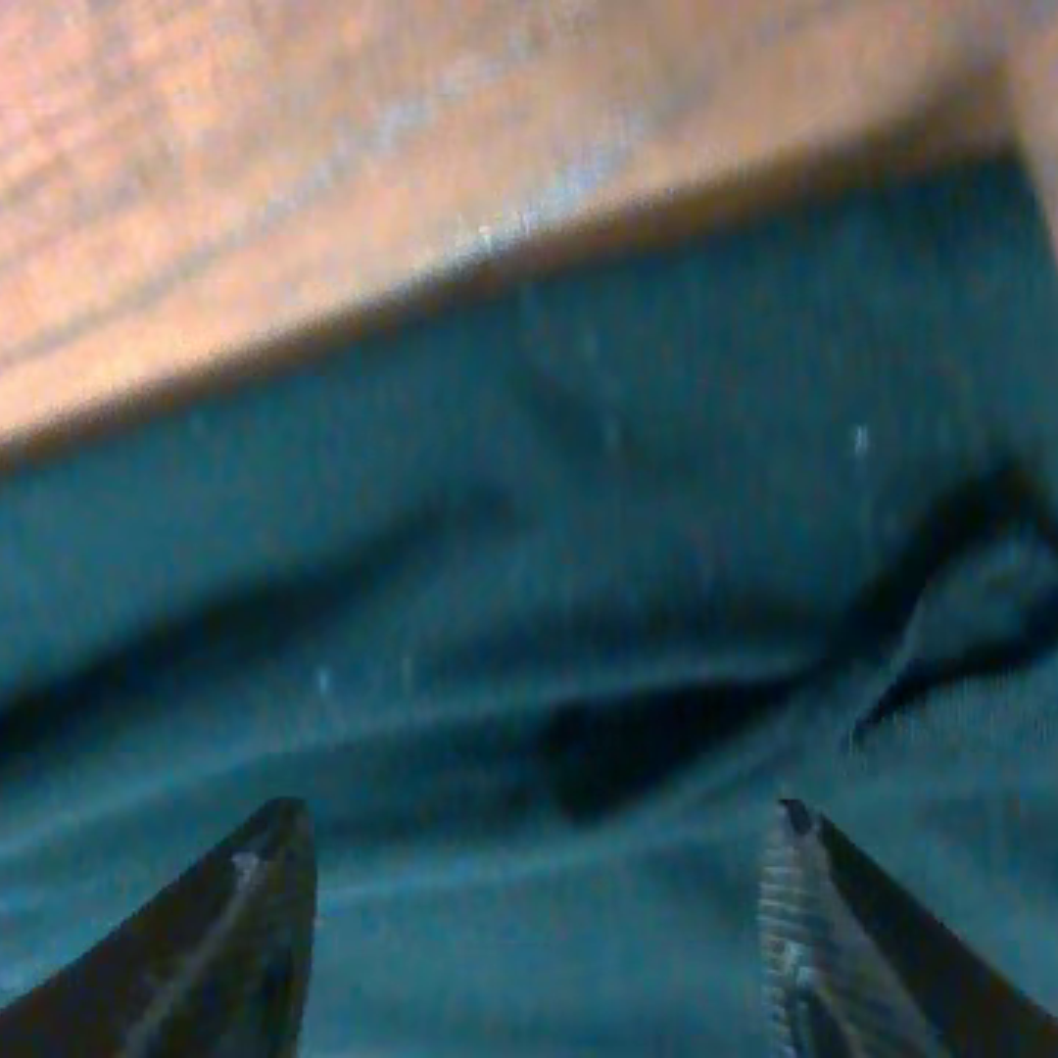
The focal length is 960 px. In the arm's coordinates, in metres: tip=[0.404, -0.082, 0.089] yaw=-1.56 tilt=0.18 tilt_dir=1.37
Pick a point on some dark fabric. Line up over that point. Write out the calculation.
Dark fabric: pixel (645, 556)
Spot straight below the gripper: (634, 513)
Offset right in the image ≈ 0.002 m
Offset up in the image ≈ -0.009 m
Image right, in the arm's axes = (cos(yaw), sin(yaw)) = (cos(-1.56), sin(-1.56)) = (0.011, -1.000)
Image up, in the arm's axes = (-sin(yaw), cos(yaw)) = (1.000, 0.011)
Move = offset right * image right + offset up * image up = 0.002 * (0.011, -1.000) + (-0.009) * (1.000, 0.011) = (-0.009, -0.002) m
New position = tip + move = (0.404, -0.082) + (-0.009, -0.002) = (0.395, -0.084) m
Length of the move = sqrt((-0.009)^2 + (-0.002)^2) = 0.009 m
Lined up before the move (within 0.02 m)? 0.009 < 0.02, so yes
